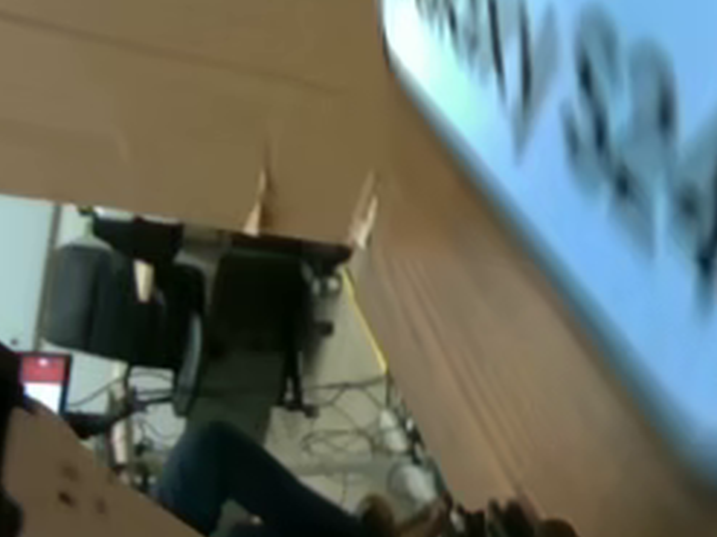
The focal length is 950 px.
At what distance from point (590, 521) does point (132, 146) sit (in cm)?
55.7

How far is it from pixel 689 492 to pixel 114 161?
0.623 metres

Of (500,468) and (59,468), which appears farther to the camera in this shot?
(500,468)

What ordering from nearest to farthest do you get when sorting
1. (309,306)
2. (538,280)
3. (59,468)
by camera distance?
(59,468) → (538,280) → (309,306)

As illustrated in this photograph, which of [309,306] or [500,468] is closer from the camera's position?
[500,468]

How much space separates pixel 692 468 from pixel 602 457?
0.259 feet

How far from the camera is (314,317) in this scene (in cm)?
345.2

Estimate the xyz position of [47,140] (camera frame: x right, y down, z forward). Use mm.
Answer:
(-264, -112, 872)

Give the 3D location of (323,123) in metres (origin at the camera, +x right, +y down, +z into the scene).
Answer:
(-0.030, -0.138, 0.908)

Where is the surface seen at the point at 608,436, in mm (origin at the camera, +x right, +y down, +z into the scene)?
(135, 91, 500)

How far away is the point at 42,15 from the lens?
0.821 metres

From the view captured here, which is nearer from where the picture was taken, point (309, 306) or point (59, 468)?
point (59, 468)

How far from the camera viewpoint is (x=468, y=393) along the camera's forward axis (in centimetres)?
67.4

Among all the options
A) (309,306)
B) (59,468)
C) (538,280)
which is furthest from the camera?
(309,306)

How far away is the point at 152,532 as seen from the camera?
1.010ft

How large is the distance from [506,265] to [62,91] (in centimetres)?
43.6

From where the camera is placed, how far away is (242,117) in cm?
89.1

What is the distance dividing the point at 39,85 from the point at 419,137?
32.4 cm

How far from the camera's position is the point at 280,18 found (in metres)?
0.856

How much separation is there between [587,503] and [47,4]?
59.6cm

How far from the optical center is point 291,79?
883 mm

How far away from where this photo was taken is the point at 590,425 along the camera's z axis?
0.517 meters

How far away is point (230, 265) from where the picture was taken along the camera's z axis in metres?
3.373
